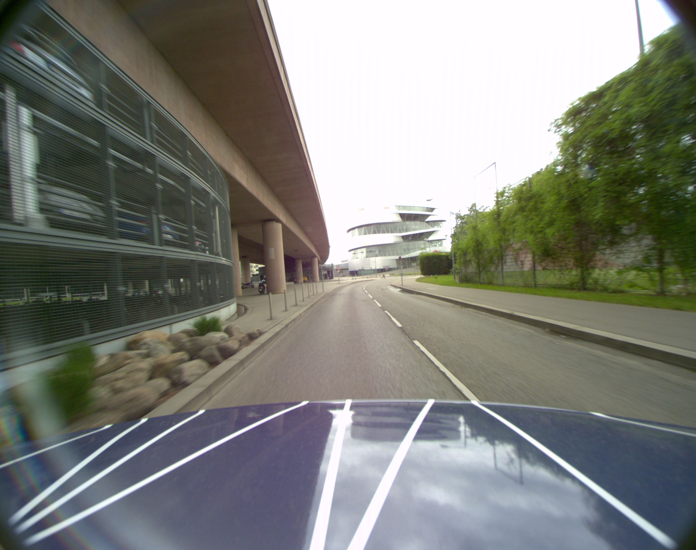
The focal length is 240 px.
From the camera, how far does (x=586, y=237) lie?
10.1m

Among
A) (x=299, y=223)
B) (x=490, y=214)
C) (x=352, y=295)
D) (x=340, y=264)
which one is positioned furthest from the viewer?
(x=340, y=264)

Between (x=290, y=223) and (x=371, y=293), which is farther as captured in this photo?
(x=290, y=223)

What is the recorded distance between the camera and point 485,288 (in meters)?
16.2

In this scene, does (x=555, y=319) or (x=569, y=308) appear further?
(x=569, y=308)

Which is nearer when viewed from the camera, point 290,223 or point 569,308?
point 569,308

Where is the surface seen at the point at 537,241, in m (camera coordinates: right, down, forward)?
(9.38, -1.81, 12.21)

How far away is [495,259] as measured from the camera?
1615cm

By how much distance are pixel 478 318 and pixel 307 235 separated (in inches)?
1677

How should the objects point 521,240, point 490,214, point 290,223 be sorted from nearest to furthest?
point 521,240
point 490,214
point 290,223

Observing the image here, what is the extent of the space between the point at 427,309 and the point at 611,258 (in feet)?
23.5

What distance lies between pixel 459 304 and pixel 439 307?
2.87 ft

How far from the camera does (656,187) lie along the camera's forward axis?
7.69 m

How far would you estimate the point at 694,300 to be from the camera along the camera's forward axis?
24.1 feet

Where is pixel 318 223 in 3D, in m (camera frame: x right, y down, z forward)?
(-5.08, -8.97, 40.30)

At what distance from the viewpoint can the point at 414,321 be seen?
851 centimetres

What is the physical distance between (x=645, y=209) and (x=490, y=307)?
5.82 meters

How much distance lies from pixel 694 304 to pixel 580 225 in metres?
4.21

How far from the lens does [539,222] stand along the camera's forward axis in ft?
39.1

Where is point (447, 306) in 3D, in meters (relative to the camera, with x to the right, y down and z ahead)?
(4.71, 1.38, 11.77)

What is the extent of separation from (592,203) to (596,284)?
3.26m

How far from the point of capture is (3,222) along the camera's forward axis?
356 centimetres

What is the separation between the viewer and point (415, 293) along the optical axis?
17885mm
